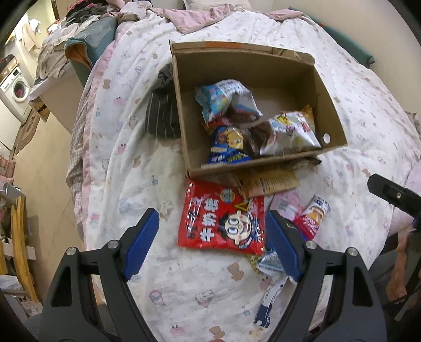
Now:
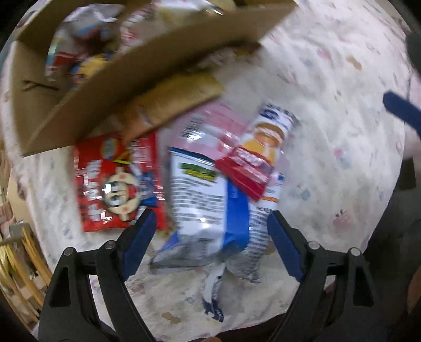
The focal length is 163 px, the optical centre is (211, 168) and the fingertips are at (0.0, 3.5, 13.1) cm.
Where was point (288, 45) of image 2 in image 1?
[332, 160]
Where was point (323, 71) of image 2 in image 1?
[347, 179]
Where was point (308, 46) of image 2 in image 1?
[342, 161]
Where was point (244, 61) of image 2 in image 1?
[309, 169]
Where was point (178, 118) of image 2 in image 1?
[276, 194]
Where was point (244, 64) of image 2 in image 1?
[309, 170]
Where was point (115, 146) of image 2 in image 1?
[233, 196]
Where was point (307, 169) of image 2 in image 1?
[330, 234]
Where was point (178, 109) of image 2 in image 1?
[279, 189]
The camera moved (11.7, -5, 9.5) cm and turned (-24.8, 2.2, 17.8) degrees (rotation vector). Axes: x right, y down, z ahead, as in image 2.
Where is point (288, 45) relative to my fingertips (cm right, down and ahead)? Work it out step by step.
In image 1: (332, 160)
Lens distortion: too large to triangulate
Depth by eye: about 15.0 cm
Right of the camera: about 10.2 cm
Down from the camera: about -16.4 cm
Offset = (right, down, depth) - fingertips = (10.2, -16.4, 15.0) - (0.0, 3.5, 13.1) = (10.2, -19.9, 1.9) cm
Between the fingers? no
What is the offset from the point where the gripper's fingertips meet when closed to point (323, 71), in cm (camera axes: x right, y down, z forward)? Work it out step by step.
In image 1: (347, 179)
Lens distortion: too large to triangulate
Depth by eye: about 13.8 cm
Right of the camera: about 13.8 cm
Down from the camera: about -12.0 cm
Offset = (right, down, depth) - fingertips = (13.8, -12.0, 13.8) - (0.0, 3.5, 13.1) = (13.8, -15.5, 0.7) cm
Between the fingers? no
